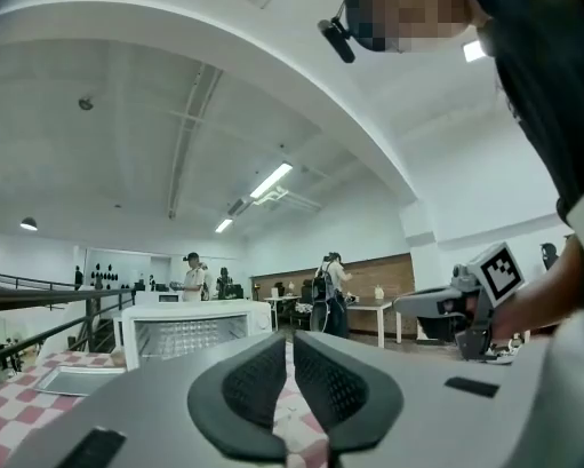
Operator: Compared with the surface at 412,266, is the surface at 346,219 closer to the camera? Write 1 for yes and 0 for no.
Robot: 0
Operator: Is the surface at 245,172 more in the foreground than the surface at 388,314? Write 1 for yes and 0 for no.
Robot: 0
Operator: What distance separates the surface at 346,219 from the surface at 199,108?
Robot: Roughly 10.5 feet.
